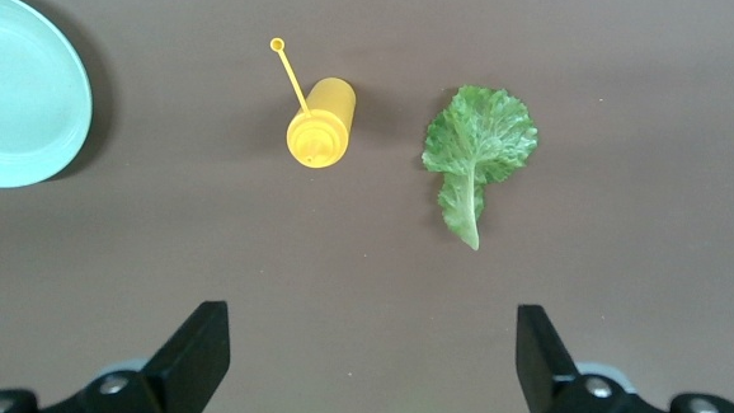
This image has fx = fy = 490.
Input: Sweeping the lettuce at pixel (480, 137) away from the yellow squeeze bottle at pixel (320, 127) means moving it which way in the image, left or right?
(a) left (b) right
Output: (b) right
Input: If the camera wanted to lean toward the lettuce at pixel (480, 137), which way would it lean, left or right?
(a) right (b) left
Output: (a) right
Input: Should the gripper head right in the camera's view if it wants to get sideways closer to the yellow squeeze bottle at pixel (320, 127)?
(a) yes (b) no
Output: (b) no
